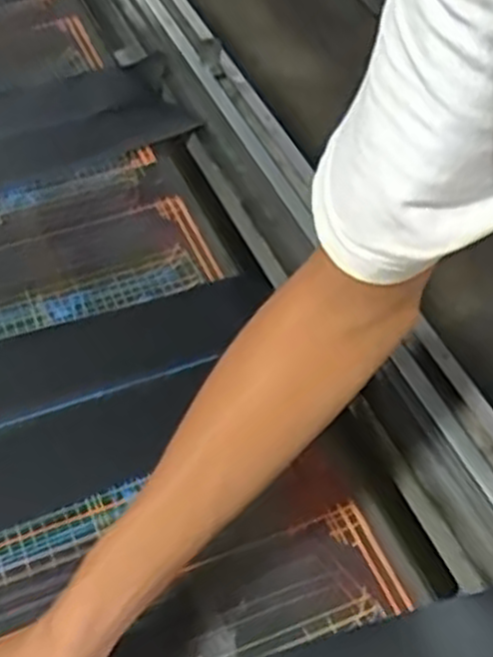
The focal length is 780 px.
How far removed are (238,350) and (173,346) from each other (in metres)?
0.279

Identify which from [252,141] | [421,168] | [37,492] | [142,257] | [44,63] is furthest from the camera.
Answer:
[44,63]

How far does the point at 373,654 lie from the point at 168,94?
0.746 metres

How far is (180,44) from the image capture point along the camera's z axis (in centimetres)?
105.2

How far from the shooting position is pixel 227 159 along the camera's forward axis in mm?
921

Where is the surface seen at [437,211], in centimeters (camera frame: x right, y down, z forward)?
(8.6, -5.3, 36.6)

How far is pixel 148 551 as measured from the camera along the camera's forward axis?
1.385 ft

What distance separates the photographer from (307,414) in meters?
0.443

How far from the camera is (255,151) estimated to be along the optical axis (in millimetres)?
926

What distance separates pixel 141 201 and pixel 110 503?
365 mm

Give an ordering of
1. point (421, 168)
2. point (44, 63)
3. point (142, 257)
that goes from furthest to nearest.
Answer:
point (44, 63)
point (142, 257)
point (421, 168)

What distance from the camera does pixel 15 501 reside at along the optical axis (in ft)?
2.157

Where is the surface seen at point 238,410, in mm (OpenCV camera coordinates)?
(-6, 47, 438)

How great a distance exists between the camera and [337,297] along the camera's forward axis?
0.432 metres

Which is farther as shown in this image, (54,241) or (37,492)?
(54,241)

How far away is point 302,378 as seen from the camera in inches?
17.29

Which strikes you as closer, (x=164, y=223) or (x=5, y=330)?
(x=5, y=330)

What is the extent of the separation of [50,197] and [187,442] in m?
0.500

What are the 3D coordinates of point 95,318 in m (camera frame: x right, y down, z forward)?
(-0.148, -0.010, 0.751)

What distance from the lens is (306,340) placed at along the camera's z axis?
1.432 feet

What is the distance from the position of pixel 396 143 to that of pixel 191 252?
1.557 feet

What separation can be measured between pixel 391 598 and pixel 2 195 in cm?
57.5

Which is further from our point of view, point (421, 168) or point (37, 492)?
point (37, 492)
